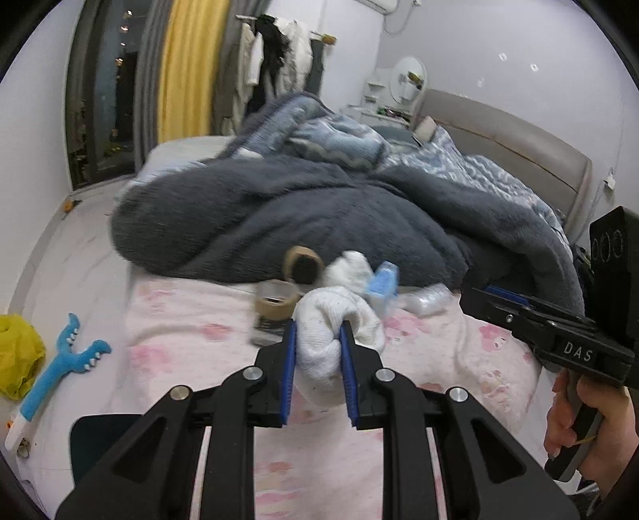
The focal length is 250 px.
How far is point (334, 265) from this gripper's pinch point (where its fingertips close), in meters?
0.127

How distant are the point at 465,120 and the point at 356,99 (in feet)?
4.076

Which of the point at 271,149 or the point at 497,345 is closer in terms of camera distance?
the point at 497,345

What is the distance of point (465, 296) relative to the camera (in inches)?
5.62

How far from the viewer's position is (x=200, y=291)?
0.828 feet

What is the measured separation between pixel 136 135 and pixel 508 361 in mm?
2106

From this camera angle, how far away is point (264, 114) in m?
0.482

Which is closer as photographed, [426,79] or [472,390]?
[472,390]

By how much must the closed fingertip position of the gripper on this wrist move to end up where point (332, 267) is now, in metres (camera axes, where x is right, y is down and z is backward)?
(0.015, -0.033, -0.122)

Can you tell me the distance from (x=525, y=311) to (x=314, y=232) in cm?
23.3

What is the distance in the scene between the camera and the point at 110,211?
3.786 feet

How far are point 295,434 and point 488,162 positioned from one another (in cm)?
158.9

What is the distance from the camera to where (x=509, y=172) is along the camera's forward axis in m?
1.183

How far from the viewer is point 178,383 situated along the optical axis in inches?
6.72

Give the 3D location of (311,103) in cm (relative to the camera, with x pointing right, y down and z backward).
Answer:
(-1.6, -41.4, -53.5)

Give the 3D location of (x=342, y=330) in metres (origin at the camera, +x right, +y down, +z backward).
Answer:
(0.012, 0.030, -0.112)

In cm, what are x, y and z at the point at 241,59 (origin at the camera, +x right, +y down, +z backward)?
(-50.8, -136.3, -114.6)

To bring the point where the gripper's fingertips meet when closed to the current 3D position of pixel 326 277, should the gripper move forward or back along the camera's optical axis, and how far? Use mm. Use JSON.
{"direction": "forward", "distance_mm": 120}

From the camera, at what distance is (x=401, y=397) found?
6.7 centimetres

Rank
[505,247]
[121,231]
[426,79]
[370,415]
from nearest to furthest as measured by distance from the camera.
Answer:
1. [370,415]
2. [121,231]
3. [505,247]
4. [426,79]

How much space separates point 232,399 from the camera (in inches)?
2.53

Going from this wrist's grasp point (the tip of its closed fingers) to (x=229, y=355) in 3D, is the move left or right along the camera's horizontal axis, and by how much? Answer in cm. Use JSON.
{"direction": "left", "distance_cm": 7.9}

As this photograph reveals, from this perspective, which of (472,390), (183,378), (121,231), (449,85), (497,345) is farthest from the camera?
(449,85)

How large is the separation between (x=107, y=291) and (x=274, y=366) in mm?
1046

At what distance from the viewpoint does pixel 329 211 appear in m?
0.314

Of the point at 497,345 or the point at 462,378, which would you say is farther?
the point at 497,345

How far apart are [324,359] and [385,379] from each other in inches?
1.47
